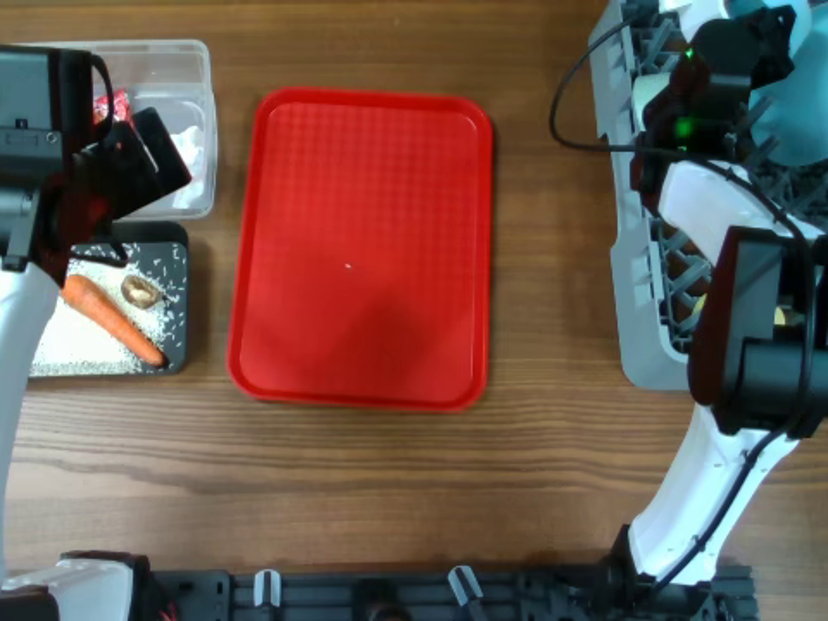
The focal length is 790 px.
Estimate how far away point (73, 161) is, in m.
0.541
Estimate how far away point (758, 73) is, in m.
0.766
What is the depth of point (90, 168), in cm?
55.6
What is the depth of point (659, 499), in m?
0.660
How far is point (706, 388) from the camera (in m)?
0.545
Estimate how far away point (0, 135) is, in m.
0.491
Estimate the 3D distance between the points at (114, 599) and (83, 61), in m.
0.423
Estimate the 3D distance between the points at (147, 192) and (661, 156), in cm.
45.8
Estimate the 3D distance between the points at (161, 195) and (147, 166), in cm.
2.6
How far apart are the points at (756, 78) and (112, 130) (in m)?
0.609
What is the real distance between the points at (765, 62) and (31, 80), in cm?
66.1
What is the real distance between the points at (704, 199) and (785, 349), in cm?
16.5
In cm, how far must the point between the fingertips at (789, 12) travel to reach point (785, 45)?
4.8
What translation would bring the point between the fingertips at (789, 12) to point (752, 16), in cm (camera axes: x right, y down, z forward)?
-7.0, 2.7, -6.3
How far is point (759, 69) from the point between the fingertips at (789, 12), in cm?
10.3
